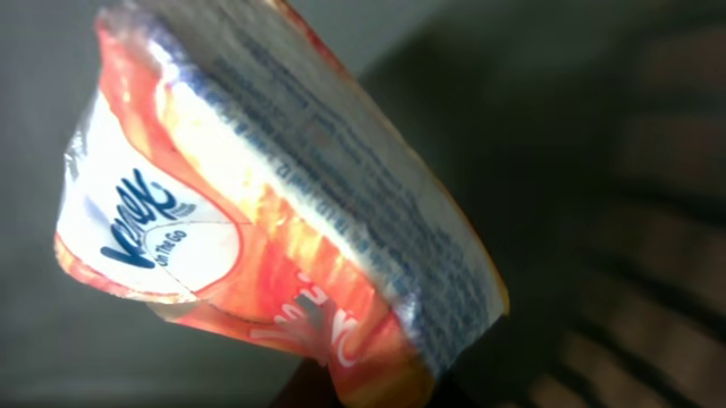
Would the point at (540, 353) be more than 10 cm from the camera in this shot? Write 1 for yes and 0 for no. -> 1
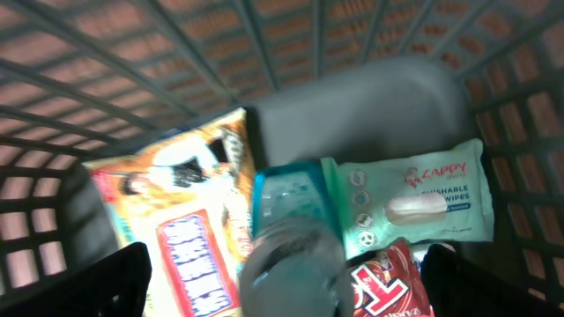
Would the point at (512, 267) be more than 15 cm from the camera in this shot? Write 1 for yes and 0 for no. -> 1
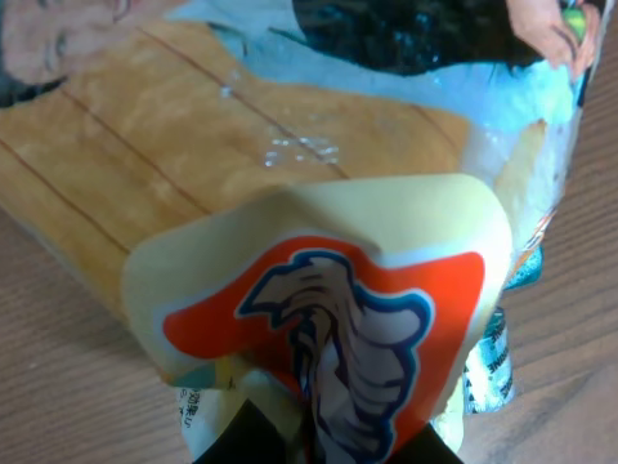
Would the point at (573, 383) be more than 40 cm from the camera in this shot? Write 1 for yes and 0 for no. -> 0
